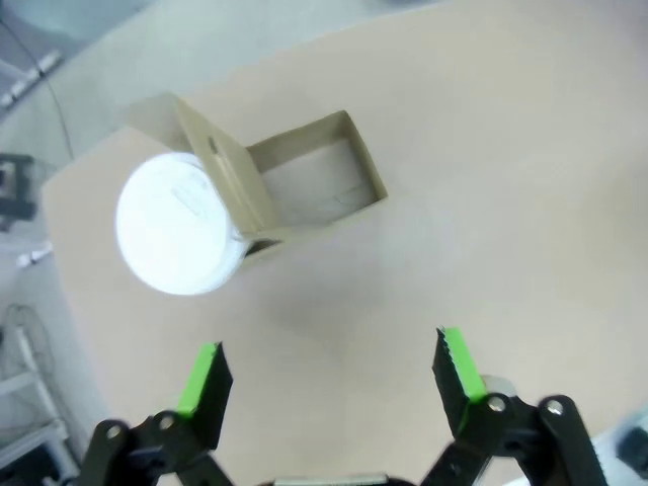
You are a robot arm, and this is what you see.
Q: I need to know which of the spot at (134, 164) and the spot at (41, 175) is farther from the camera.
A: spot at (41, 175)
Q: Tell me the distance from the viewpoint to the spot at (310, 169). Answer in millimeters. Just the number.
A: 384
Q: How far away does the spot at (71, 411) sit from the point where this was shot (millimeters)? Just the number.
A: 1361
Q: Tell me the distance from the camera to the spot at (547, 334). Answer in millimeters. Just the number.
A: 366
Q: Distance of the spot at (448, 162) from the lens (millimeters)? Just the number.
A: 373
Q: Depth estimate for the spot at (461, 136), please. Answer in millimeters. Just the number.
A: 371
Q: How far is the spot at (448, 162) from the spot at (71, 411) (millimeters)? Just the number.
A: 1901
